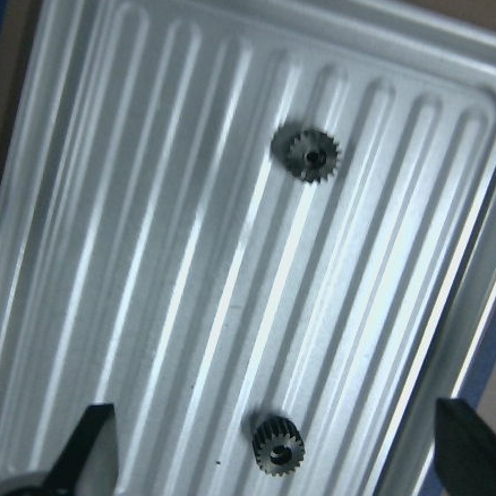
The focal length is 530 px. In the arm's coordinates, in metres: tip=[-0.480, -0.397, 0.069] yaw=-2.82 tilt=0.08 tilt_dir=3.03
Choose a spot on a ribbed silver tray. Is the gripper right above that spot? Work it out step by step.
Ribbed silver tray: pixel (171, 280)
Going straight down, the gripper lands at: (250, 337)
Error right in the image ≈ -0.032 m
Error up in the image ≈ 0.027 m
Image right, in the arm's axes = (cos(yaw), sin(yaw)) = (cos(-2.82), sin(-2.82)) = (-0.949, -0.316)
Image up, in the arm's axes = (-sin(yaw), cos(yaw)) = (0.316, -0.949)
Move = error right * image right + error up * image up = -0.032 * (-0.949, -0.316) + 0.027 * (0.316, -0.949) = (0.039, -0.016) m
Goal = tip + move = (-0.480, -0.397) + (0.039, -0.016) = (-0.441, -0.413) m
Length of the move = sqrt(0.039^2 + (-0.016)^2) = 0.042 m
Lined up (within 0.02 m)? 0.042 >= 0.02, so no
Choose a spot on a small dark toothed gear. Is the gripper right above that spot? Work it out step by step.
Small dark toothed gear: pixel (278, 442)
Going straight down, the gripper lands at: (250, 337)
Error right in the image ≈ 0.009 m
Error up in the image ≈ -0.044 m
Image right, in the arm's axes = (cos(yaw), sin(yaw)) = (cos(-2.82), sin(-2.82)) = (-0.949, -0.316)
Image up, in the arm's axes = (-sin(yaw), cos(yaw)) = (0.316, -0.949)
Move = error right * image right + error up * image up = 0.009 * (-0.949, -0.316) + (-0.044) * (0.316, -0.949) = (-0.022, 0.039) m
Goal = tip + move = (-0.480, -0.397) + (-0.022, 0.039) = (-0.502, -0.358) m
Length of the move = sqrt((-0.022)^2 + 0.039^2) = 0.045 m
Lined up (within 0.02 m)? 0.045 >= 0.02, so no
